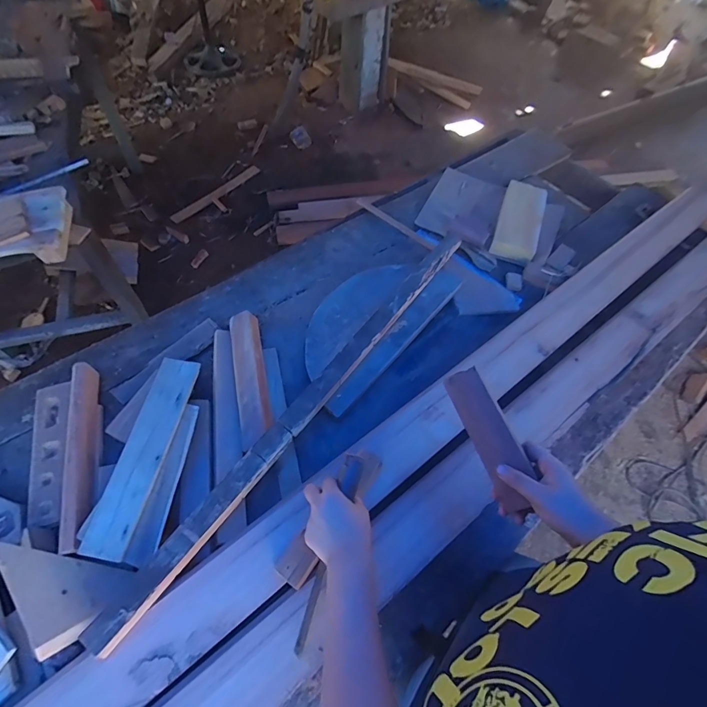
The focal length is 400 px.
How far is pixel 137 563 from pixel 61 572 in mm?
104

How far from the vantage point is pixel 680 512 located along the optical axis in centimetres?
148.8

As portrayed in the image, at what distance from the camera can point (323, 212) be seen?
207.9 centimetres

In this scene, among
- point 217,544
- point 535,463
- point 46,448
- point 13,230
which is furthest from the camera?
point 13,230

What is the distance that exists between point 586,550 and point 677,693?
0.367 ft

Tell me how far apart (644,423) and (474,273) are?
4.007 ft

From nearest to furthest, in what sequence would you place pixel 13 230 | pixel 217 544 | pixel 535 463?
pixel 535 463, pixel 217 544, pixel 13 230

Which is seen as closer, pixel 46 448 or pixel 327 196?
pixel 46 448

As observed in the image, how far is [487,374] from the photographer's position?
0.76 metres

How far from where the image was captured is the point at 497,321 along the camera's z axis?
916mm

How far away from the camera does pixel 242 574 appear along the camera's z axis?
57.2cm

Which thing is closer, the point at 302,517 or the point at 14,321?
the point at 302,517

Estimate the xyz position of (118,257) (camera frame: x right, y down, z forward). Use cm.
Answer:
(-101.1, -41.5, 170.4)

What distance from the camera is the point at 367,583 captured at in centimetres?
47.2

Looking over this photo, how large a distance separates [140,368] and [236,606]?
1.609ft

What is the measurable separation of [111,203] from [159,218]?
1.065 ft

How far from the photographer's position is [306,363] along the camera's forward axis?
79.6 centimetres

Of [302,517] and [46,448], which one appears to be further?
[46,448]

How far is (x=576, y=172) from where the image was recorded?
1.34 metres

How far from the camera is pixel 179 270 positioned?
1847 millimetres

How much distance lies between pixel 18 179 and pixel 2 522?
937 millimetres

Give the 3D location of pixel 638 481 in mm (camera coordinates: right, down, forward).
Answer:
(1092, 491, 1514)

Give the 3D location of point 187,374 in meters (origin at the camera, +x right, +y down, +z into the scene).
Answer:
(-0.297, 0.037, 0.707)
